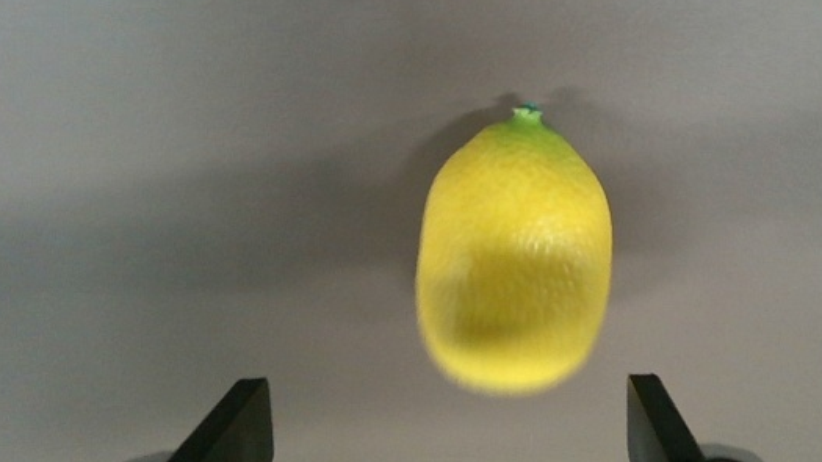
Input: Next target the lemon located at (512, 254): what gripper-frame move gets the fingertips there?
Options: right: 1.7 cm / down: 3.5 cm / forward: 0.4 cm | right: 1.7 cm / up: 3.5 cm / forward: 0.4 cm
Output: right: 1.7 cm / up: 3.5 cm / forward: 0.4 cm
